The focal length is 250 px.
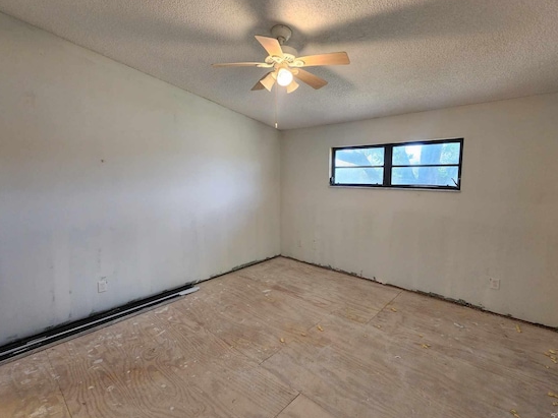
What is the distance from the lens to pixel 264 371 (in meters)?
1.93

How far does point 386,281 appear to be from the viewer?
3514mm

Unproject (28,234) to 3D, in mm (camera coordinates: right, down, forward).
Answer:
(-2162, 215, 2199)

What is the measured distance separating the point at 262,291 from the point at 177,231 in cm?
134

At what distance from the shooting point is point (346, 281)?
3650mm

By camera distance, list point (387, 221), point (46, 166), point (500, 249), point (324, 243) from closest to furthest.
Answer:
point (46, 166) < point (500, 249) < point (387, 221) < point (324, 243)

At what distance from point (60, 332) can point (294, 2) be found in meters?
3.29

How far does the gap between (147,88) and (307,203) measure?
9.15ft

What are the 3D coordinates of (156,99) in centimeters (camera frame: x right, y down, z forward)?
(-143, -129, 293)

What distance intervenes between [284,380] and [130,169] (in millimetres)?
2559

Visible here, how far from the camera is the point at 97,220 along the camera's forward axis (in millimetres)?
2594

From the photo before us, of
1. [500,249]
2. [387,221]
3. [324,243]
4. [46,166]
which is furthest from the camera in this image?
[324,243]

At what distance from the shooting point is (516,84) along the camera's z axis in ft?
7.31

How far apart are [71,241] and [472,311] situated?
4217 millimetres

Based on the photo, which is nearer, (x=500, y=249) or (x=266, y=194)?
(x=500, y=249)

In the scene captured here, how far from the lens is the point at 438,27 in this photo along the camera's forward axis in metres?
1.63

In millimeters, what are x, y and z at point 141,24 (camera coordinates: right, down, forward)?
(-1090, -1462, 1963)

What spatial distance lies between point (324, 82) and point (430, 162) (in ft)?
6.40

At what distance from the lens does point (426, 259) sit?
10.4 ft

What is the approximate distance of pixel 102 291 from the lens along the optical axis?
2663 millimetres

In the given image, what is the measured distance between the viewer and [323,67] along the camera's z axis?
230 cm

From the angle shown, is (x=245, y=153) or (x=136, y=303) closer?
(x=136, y=303)

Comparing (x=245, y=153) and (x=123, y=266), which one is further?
(x=245, y=153)
